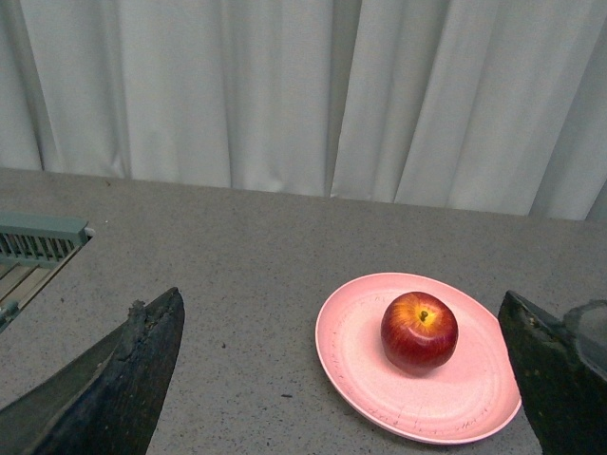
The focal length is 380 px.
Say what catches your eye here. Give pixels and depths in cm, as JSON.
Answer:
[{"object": "apple", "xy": [419, 331], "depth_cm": 38.1}, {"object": "grey slatted grille", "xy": [33, 241], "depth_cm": 63.1}]

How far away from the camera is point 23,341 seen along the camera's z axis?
425mm

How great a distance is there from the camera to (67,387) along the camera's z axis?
6.4 centimetres

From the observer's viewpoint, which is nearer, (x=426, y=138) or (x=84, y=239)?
(x=84, y=239)

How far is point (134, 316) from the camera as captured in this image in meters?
0.09

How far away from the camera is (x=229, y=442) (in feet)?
1.12

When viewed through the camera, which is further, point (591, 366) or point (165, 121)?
point (165, 121)

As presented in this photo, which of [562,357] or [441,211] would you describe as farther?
[441,211]

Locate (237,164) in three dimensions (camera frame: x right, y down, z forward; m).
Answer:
(-0.129, -0.123, 0.749)

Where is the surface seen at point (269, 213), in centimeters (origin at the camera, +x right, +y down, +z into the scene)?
(-6.2, -2.6, 69.4)

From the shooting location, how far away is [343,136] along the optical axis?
676 mm

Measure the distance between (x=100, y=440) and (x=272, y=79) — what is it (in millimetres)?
655

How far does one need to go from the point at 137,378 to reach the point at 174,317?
1.8 centimetres

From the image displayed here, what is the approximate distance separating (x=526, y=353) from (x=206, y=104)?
68.2 cm

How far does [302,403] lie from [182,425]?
0.382 ft

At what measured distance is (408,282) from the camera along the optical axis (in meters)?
0.52

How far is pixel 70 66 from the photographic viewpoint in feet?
2.19

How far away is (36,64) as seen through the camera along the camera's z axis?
66.1 cm
